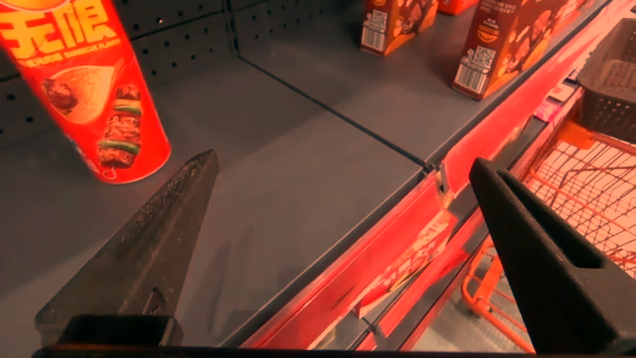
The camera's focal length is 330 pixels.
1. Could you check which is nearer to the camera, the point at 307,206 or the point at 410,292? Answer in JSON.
{"value": "point at 307,206"}
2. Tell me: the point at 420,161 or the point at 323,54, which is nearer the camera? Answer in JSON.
{"value": "point at 420,161"}
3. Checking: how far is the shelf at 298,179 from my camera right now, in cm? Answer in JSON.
{"value_cm": 26.1}
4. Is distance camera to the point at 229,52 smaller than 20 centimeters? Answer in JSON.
{"value": false}
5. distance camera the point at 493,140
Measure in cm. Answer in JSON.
{"value_cm": 35.3}
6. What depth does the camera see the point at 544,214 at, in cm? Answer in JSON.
{"value_cm": 9.2}
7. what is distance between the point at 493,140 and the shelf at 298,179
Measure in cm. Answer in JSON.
{"value_cm": 23.1}
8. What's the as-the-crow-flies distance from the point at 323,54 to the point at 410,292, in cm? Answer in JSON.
{"value_cm": 46.5}
